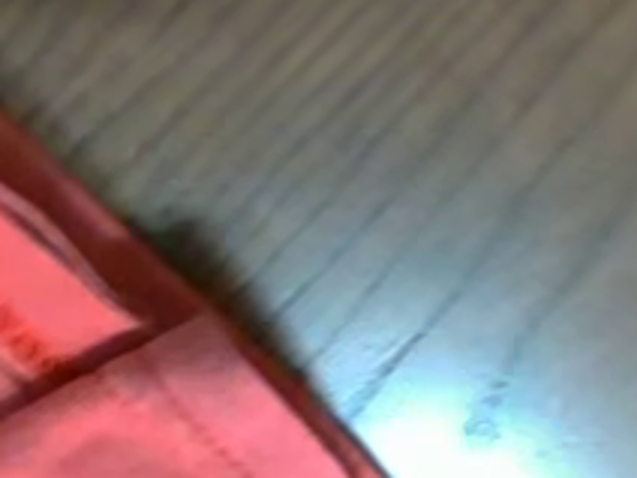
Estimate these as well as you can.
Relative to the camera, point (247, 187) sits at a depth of 17 cm.
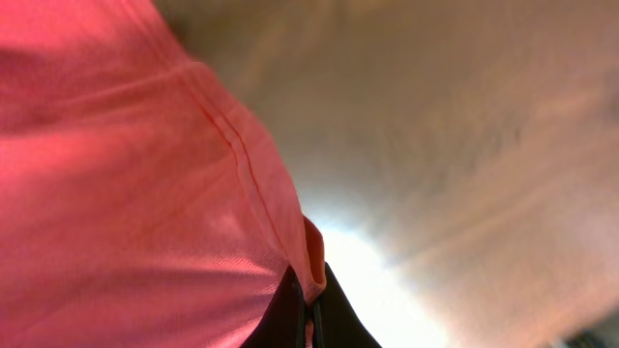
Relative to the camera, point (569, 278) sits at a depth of 35 cm.
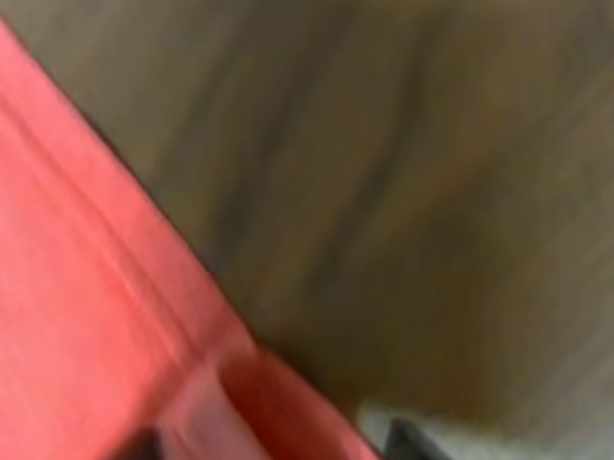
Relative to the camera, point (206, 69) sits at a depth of 14 cm.
